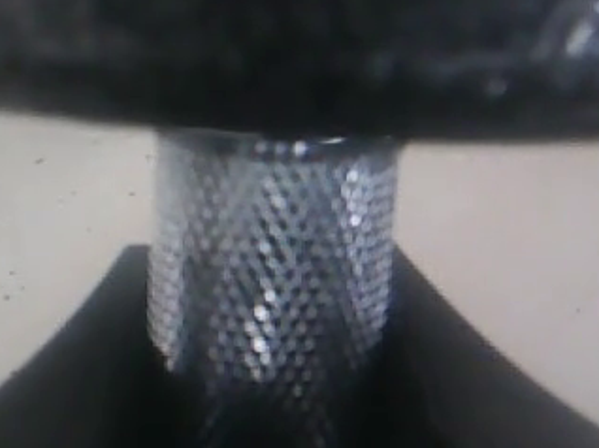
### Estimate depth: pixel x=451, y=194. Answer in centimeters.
Estimated at 22.1 centimeters.

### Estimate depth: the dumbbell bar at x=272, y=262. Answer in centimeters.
Estimated at 9.4 centimeters.

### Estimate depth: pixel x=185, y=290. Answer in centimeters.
Estimated at 9.7 centimeters.

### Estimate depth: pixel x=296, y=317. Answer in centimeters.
Estimated at 9.5 centimeters.

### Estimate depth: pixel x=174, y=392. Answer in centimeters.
Estimated at 10.0 centimeters.

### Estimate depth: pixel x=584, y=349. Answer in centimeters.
Estimated at 21.6 centimeters.

